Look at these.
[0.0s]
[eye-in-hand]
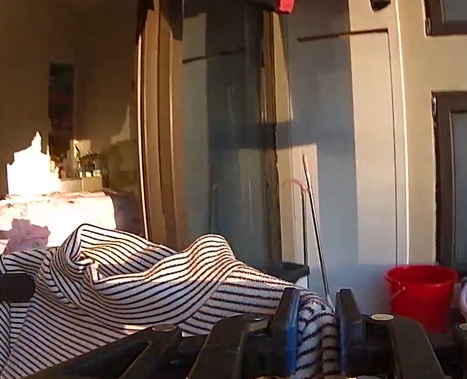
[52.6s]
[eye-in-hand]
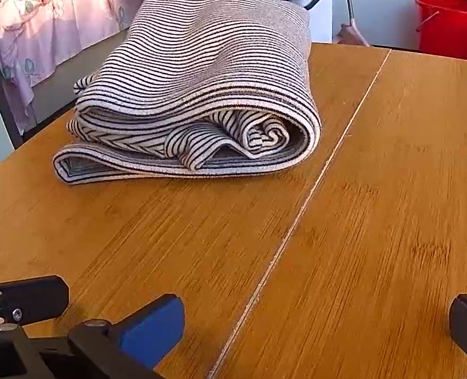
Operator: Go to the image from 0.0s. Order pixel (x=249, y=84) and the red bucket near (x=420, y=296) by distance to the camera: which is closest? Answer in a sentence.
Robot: The red bucket near (x=420, y=296) is nearer.
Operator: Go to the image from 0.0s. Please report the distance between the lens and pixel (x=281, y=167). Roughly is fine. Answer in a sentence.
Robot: That's 216 centimetres.
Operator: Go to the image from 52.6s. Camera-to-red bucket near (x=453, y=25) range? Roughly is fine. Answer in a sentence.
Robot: That's 135 centimetres.
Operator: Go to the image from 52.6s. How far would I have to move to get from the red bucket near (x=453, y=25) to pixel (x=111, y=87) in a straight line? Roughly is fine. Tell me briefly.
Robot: Around 157 centimetres.
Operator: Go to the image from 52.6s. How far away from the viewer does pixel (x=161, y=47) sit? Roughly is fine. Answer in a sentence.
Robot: The camera is 24 centimetres from pixel (x=161, y=47).
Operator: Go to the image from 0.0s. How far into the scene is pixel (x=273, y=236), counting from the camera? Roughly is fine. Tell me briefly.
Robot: Depth: 218 centimetres.
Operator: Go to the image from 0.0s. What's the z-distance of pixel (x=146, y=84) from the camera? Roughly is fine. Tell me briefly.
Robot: Roughly 138 centimetres from the viewpoint.
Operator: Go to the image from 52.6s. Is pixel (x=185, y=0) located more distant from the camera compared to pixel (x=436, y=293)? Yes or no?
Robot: Yes.
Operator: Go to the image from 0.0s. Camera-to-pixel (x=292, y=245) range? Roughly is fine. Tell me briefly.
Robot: 211 centimetres from the camera.
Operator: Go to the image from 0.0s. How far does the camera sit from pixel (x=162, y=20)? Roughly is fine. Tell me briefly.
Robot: Approximately 137 centimetres.
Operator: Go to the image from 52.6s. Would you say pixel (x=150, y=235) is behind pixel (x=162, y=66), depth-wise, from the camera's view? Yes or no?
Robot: No.
